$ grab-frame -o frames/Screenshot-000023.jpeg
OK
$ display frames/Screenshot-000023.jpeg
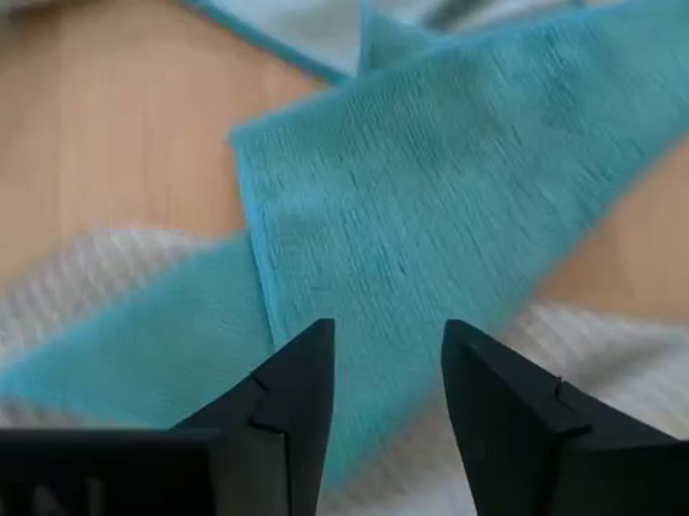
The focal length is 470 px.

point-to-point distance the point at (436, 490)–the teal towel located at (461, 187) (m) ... 0.121
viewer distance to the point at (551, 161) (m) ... 0.198
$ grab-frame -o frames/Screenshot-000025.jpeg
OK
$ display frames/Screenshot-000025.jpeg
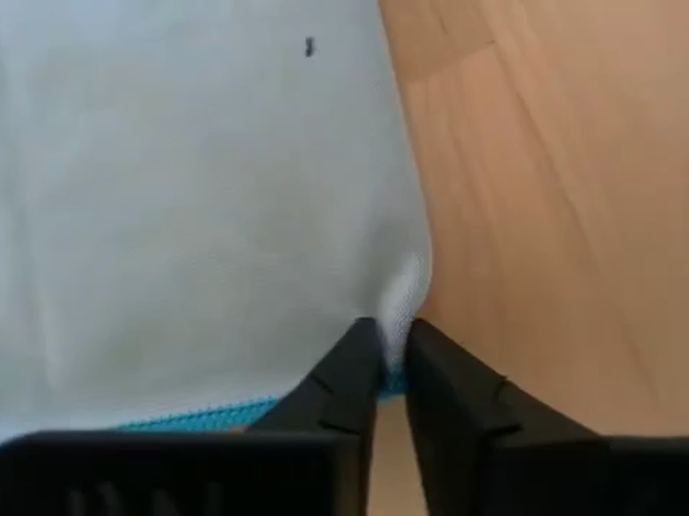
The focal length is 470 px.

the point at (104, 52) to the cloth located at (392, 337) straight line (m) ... 0.101
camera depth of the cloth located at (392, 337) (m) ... 0.104
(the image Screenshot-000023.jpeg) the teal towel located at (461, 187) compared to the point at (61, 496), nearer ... point at (61, 496)
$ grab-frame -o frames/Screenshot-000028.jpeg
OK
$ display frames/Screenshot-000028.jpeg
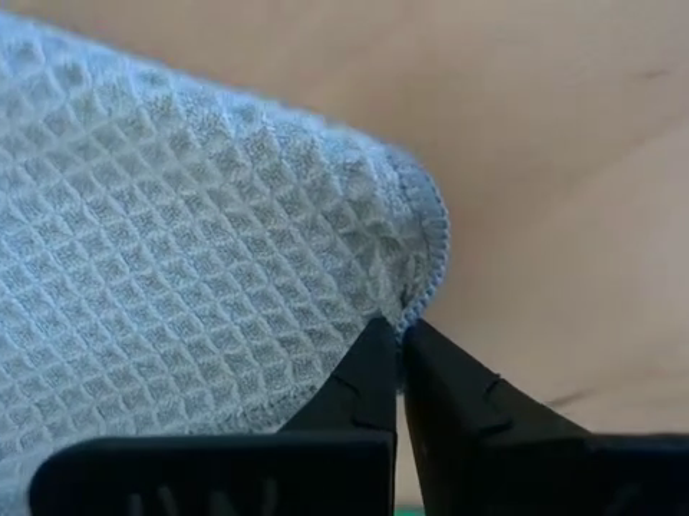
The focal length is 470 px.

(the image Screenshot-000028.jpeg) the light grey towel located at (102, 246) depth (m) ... 0.111
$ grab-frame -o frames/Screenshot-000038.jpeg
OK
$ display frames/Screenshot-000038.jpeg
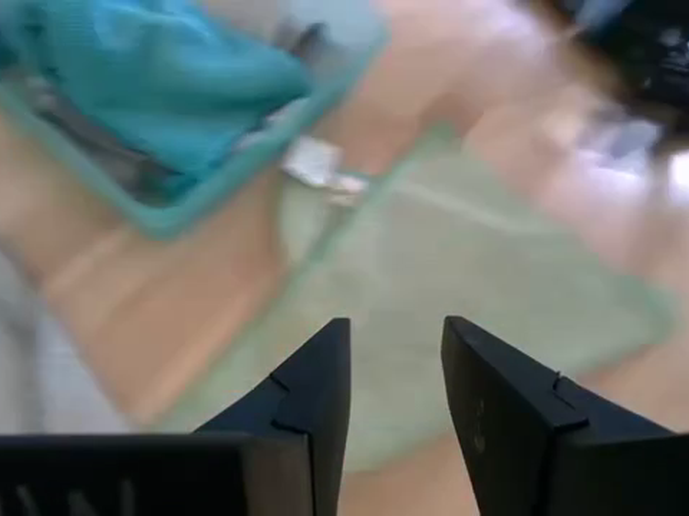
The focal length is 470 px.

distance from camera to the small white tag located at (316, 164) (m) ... 0.385
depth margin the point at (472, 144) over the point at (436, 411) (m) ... 0.114
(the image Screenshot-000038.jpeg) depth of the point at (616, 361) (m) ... 0.412
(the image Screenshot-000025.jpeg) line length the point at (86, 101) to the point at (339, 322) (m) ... 0.085
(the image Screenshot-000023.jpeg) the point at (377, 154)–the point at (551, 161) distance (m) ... 0.075
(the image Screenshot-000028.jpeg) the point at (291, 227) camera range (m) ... 0.106
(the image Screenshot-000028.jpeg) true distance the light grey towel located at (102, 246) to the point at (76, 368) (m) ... 0.034
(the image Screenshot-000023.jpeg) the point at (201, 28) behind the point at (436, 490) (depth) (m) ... 0.045
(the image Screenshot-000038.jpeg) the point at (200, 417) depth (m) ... 0.289
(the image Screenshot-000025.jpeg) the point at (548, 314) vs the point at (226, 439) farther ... point at (548, 314)
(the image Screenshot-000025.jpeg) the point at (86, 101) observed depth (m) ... 0.118
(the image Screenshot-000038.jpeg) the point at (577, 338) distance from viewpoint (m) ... 0.408
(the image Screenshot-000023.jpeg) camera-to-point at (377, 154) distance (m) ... 0.199
